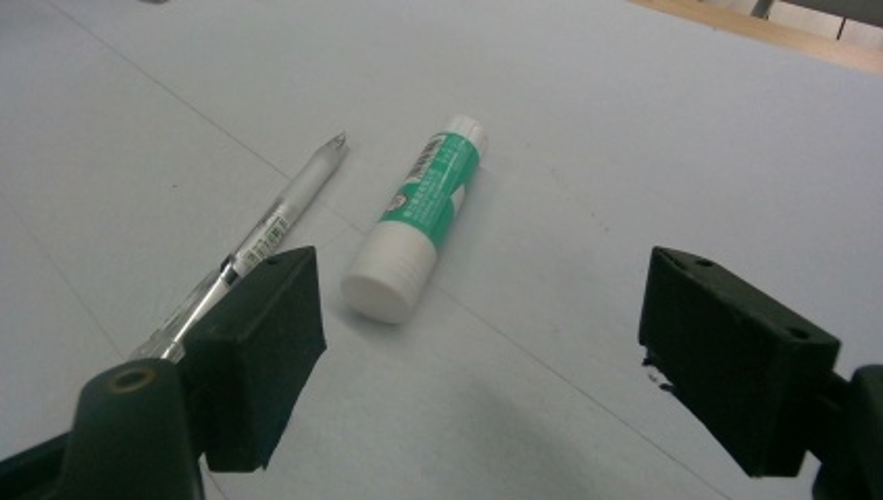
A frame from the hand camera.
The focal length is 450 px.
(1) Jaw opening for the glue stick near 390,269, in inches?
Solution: About 0.9 in
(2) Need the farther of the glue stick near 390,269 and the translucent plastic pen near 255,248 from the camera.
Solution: The translucent plastic pen
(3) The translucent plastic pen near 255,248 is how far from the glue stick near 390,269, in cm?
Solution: About 6.0 cm
